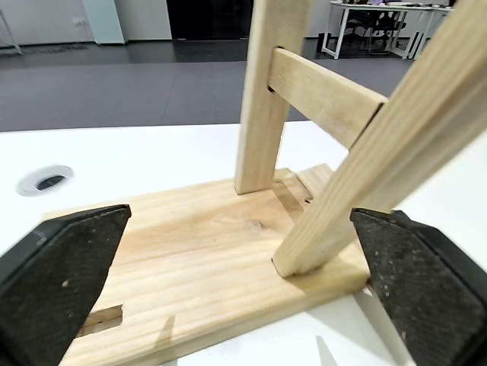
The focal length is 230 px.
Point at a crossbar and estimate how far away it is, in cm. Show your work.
Position in the image: (323, 91)
Edges: (301, 112), (333, 72)
Size in the image = sqrt((333 - 301)^2 + (112 - 72)^2) = 51 px
Actual size: about 2.9 cm
Distance from the camera = focal length * actual size / size in the image = 230 * 2.9 / 51 = 13.1 cm
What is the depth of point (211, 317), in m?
0.151
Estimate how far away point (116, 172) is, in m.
0.289
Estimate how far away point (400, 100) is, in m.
0.082
